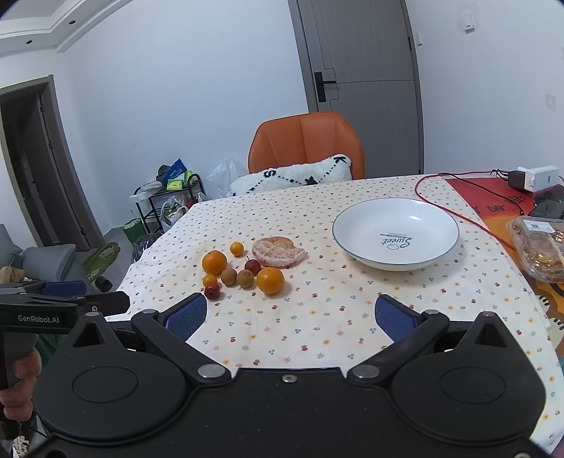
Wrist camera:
The estimated depth of the point at (408,335) from the camera is seven centimetres.
The point at (86,140) lies at roughly two hundred two centimetres from the camera.
The camera sees the point at (249,281) at a depth of thirty-eight centimetres.
The segment joining the point at (408,335) and the point at (86,140) has a length of three hundred eight centimetres.
Looking through the camera, the point at (374,89) is about one hundred sixty-eight centimetres away.
The distance of the point at (138,217) from the point at (378,255) is about two hundred forty-three centimetres.
